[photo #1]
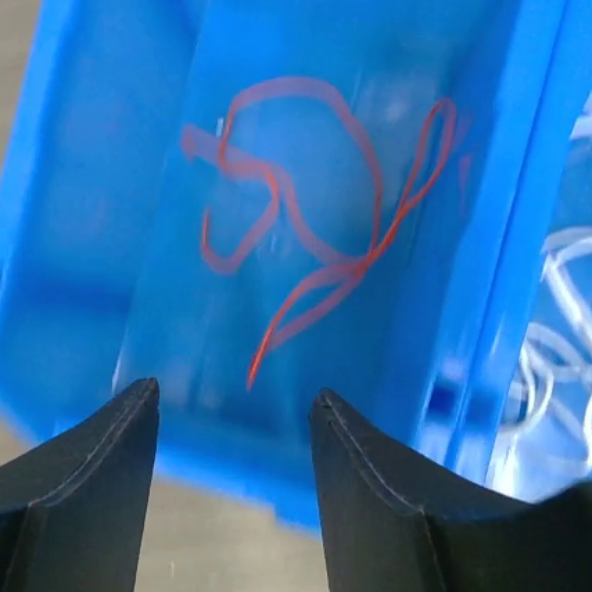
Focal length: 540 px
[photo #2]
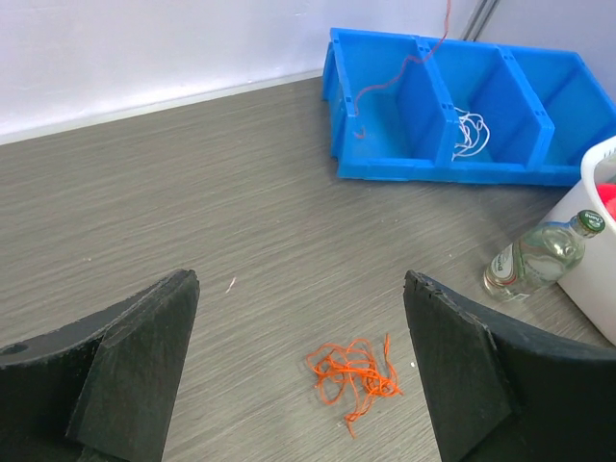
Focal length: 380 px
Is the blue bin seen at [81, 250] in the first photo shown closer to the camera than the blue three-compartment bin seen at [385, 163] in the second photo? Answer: Yep
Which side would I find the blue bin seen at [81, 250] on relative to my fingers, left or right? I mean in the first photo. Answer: Left
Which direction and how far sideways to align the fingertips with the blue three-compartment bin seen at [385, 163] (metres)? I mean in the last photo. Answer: Right 0.115 metres
